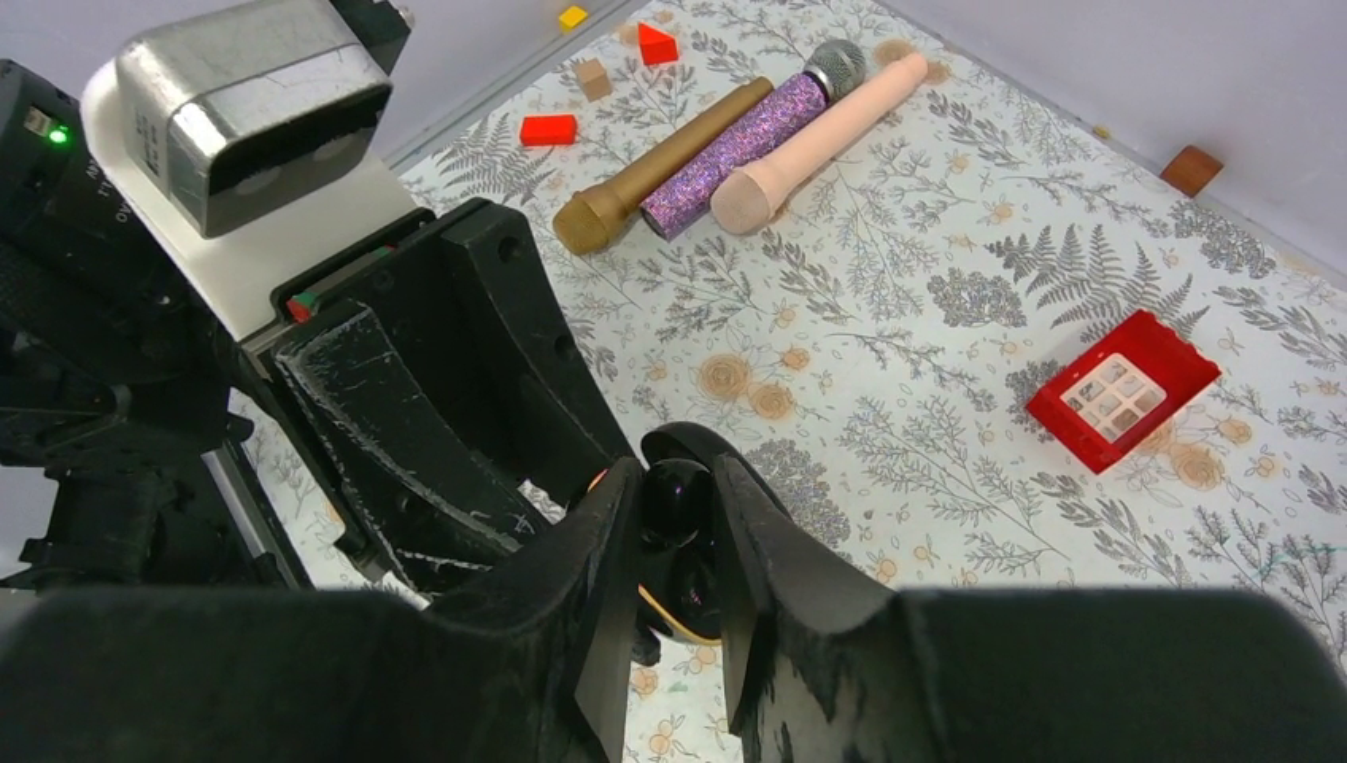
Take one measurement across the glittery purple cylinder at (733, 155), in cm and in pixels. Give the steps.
Real size ~ 18.8 cm
Endpoints: (652, 225), (817, 84)
Apparent size = sqrt((817 - 652)**2 + (225 - 84)**2) = 217 px
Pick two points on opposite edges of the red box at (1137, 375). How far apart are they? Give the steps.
Real size ~ 10.7 cm
Endpoints: (1061, 440), (1183, 338)
Apparent size = sqrt((1183 - 1061)**2 + (440 - 338)**2) = 159 px
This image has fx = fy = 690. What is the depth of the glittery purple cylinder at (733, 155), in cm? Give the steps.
Distance from the camera = focal length * real size / apparent size = 690 * 18.8 / 217 = 59.8 cm
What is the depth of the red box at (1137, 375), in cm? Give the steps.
Distance from the camera = focal length * real size / apparent size = 690 * 10.7 / 159 = 46.4 cm
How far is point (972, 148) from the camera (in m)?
0.576
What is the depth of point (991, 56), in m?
0.615
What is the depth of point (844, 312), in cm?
53.3
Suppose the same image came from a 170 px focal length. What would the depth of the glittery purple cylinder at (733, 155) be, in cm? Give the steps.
Distance from the camera = focal length * real size / apparent size = 170 * 18.8 / 217 = 14.7 cm
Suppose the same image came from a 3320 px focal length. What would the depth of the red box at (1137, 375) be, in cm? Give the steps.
Distance from the camera = focal length * real size / apparent size = 3320 * 10.7 / 159 = 223.4 cm
